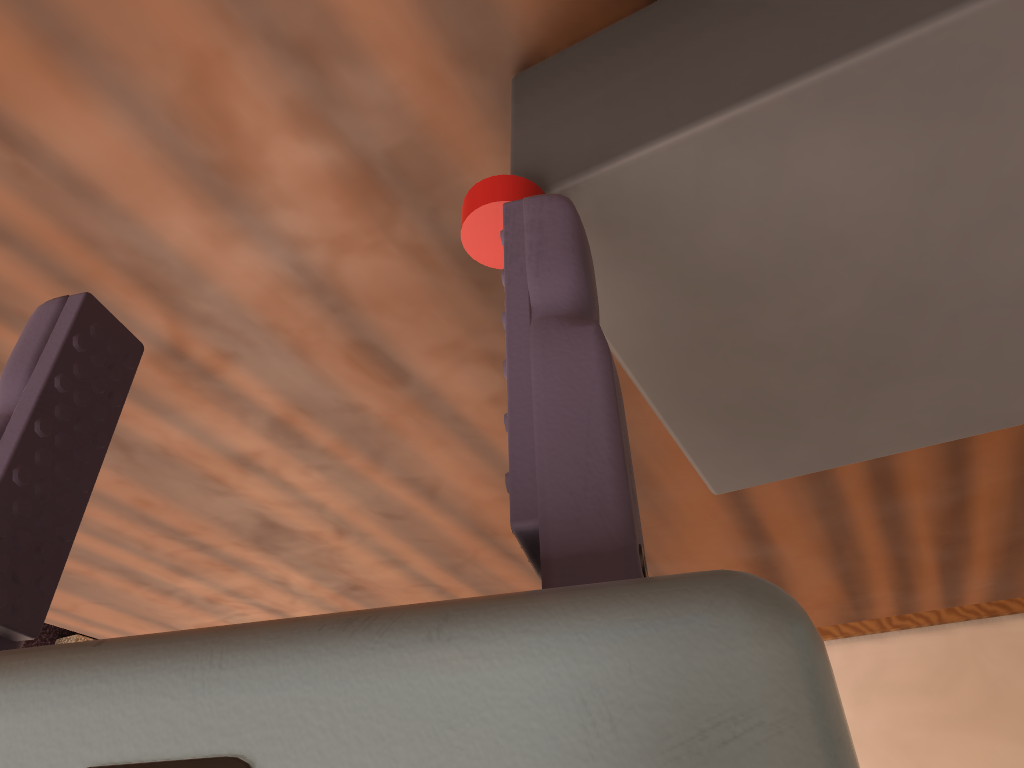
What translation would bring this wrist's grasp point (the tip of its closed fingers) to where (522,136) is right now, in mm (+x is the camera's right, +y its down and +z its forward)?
(2, -26, 26)

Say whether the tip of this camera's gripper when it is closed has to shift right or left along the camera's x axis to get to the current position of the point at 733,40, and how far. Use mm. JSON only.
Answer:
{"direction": "right", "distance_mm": 39}

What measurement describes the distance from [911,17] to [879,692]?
303.6 cm

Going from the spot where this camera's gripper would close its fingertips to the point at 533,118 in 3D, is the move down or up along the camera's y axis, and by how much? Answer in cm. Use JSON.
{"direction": "up", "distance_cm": 3.0}

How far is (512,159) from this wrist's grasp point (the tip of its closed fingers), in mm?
31

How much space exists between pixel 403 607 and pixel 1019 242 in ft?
0.454

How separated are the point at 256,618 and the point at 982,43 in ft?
1.512

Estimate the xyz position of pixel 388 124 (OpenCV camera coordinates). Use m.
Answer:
(-0.029, -0.061, 0.169)

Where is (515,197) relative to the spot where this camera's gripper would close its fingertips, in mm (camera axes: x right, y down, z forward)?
(1, -8, 6)

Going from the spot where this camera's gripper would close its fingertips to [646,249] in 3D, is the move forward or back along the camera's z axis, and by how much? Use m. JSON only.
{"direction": "forward", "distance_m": 0.023}

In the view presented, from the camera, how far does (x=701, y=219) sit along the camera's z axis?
0.438ft

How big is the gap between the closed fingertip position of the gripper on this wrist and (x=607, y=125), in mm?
33

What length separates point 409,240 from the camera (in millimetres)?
198

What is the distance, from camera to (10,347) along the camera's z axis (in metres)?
0.236

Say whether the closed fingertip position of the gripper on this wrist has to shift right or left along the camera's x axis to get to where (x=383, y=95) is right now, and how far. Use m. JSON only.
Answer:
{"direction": "left", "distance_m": 0.029}

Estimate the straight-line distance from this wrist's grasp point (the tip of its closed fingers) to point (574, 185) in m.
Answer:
0.020

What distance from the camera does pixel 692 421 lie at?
18.9 centimetres

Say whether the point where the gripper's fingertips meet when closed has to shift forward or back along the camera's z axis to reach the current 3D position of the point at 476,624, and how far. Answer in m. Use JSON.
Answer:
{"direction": "back", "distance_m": 0.058}

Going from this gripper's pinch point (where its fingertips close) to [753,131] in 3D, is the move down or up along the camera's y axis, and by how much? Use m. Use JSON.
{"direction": "up", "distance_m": 0.018}

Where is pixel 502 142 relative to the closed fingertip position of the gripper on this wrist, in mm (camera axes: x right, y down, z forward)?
(-2, -35, 56)
